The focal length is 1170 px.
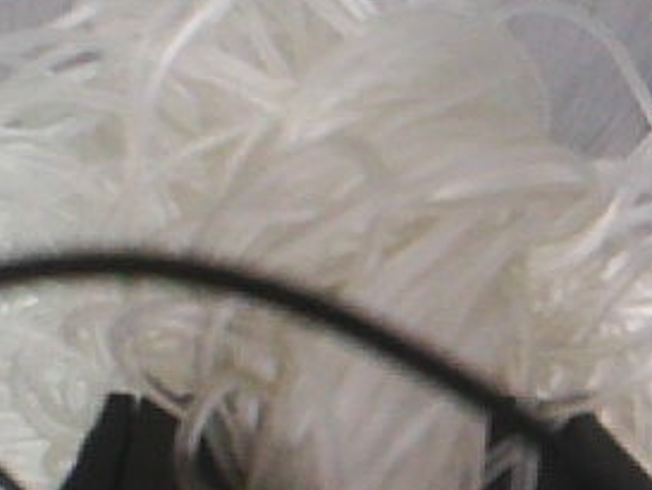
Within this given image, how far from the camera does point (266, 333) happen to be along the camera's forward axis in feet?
0.34

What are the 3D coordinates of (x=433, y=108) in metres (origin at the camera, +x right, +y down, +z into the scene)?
(0.011, -0.014, 0.119)

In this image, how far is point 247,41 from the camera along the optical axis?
12.5cm

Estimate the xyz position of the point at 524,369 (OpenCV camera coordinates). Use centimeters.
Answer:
(1.8, 1.1, 10.8)

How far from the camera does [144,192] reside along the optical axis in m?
0.12

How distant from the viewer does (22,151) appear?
0.15m

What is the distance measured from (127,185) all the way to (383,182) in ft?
0.10

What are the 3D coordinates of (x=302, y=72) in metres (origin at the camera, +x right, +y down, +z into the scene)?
(-0.002, -0.018, 0.121)

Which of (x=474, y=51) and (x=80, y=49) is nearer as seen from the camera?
(x=474, y=51)

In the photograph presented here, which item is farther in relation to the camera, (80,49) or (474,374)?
(80,49)

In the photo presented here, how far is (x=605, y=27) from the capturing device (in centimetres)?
27.8

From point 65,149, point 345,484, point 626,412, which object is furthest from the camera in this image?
point 65,149

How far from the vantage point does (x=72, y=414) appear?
0.435 ft

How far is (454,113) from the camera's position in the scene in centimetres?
11.9

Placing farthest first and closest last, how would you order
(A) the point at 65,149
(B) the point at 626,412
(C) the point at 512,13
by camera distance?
(C) the point at 512,13
(A) the point at 65,149
(B) the point at 626,412

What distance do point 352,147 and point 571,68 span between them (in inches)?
6.89

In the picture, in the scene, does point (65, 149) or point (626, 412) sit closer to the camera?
point (626, 412)

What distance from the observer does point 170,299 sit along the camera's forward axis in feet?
0.37

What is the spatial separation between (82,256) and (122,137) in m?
0.02

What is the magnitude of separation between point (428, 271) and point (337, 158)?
0.57 inches

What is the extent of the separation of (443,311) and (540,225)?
0.053 ft

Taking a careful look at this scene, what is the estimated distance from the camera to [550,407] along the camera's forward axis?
0.11 m

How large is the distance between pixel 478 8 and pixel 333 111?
166 mm
